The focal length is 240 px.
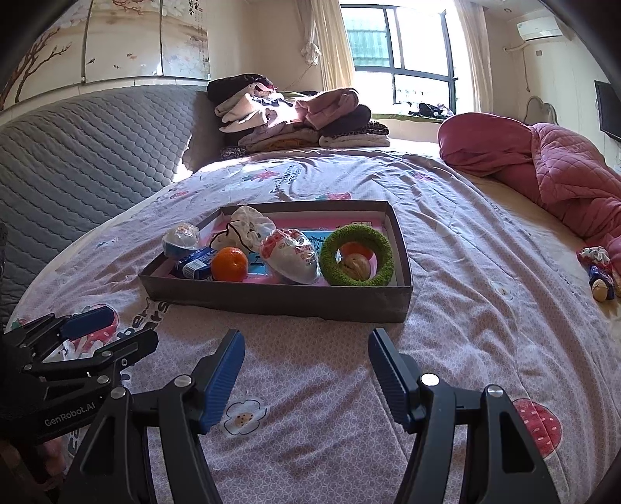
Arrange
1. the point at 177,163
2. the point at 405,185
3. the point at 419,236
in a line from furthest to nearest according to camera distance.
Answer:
the point at 177,163
the point at 405,185
the point at 419,236

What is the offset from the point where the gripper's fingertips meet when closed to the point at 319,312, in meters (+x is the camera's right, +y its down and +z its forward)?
(0.009, -0.001, 0.075)

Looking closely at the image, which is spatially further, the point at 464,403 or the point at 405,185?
the point at 405,185

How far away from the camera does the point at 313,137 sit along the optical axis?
1.183 meters

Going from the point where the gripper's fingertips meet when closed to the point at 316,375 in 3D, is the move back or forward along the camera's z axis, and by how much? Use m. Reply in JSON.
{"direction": "forward", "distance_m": 0.029}

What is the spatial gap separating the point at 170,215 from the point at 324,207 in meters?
0.390

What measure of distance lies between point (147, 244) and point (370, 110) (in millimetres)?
1229

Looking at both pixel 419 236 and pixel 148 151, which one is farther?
pixel 148 151

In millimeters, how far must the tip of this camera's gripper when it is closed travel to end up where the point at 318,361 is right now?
50

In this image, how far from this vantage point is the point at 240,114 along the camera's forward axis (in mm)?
1128

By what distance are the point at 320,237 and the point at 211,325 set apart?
0.191 meters

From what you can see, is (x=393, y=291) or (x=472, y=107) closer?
(x=393, y=291)

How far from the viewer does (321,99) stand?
103.5 cm

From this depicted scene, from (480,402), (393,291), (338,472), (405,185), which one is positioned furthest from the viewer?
(405,185)

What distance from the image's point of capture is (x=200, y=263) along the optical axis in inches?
10.08

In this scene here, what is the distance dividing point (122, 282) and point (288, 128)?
1236 millimetres

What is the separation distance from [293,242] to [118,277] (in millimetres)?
315

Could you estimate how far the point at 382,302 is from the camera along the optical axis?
0.609 feet

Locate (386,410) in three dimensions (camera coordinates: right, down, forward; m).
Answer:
(0.051, 0.091, 0.130)

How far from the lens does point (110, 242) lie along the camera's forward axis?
0.409m

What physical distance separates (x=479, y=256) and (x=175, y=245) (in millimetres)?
384

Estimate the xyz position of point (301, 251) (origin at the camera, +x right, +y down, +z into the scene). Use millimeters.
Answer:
(-6, -19, 217)

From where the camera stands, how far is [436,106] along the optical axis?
2.268 meters

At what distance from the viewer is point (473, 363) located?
0.140 m

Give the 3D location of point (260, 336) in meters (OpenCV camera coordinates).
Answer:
(-0.040, 0.055, 0.192)

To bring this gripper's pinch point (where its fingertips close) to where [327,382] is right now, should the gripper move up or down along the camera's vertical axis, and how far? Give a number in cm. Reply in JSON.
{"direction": "down", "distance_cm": 4.1}

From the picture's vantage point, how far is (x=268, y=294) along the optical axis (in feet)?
0.668
